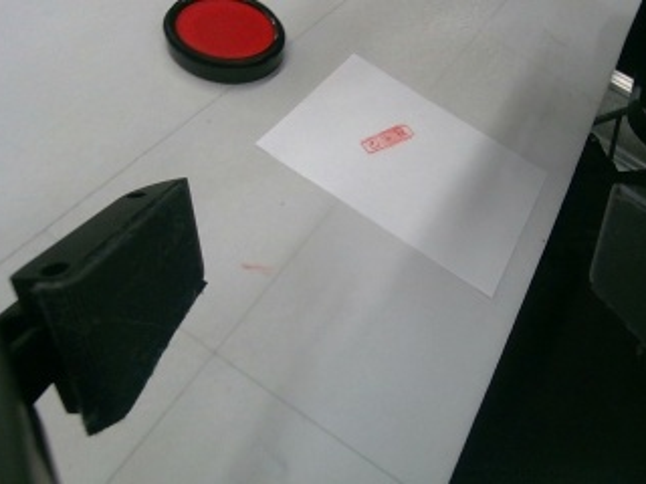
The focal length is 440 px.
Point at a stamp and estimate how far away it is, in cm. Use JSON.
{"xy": [398, 134], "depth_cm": 26.2}
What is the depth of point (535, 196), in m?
0.264
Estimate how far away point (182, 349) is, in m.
0.175
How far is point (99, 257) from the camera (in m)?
0.062
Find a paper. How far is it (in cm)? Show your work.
Position in the image: (443, 186)
Edges: (305, 99), (518, 235)
Apparent size = sqrt((518 - 305)^2 + (235 - 99)^2) = 253 px
True size: about 14.6 cm
Distance = focal length * true size / apparent size = 440 * 14.6 / 253 = 25.4 cm
